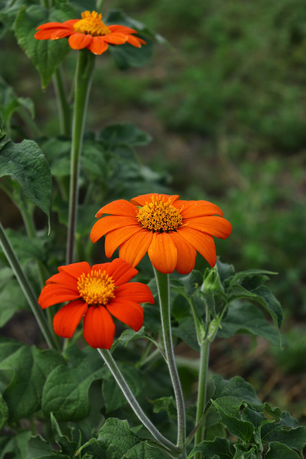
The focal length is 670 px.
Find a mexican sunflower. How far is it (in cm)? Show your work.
Pixel: (161, 230)
Opposite edges: (93, 227), (229, 233)
Size in the image = sqrt((229 - 93)**2 + (233 - 227)**2) = 136 px
Actual size ~ 7.2 cm
Depth = focal length * actual size / size in the image = 670 * 7.2 / 136 = 35.5 cm
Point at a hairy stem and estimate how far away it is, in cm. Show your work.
Pixel: (77, 139)
Opposite edges: (68, 262), (86, 49)
Size in the image = sqrt((86 - 68)**2 + (262 - 49)**2) = 214 px
Actual size ~ 14.5 cm
Depth = focal length * actual size / size in the image = 670 * 14.5 / 214 = 45.4 cm
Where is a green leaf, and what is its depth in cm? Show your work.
Pixel: (43, 48)
Opposite edges: (38, 5), (46, 85)
Size in the image = sqrt((46 - 38)**2 + (85 - 5)**2) = 80 px
Actual size ~ 5.4 cm
Depth = focal length * actual size / size in the image = 670 * 5.4 / 80 = 45.2 cm
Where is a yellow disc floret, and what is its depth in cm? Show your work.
Pixel: (159, 215)
Opposite edges: (138, 213), (181, 218)
Size in the image = sqrt((181 - 138)**2 + (218 - 213)**2) = 43 px
Actual size ~ 2.3 cm
Depth = focal length * actual size / size in the image = 670 * 2.3 / 43 = 35.8 cm
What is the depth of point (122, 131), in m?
0.56
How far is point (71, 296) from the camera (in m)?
0.33
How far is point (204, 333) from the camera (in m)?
0.40
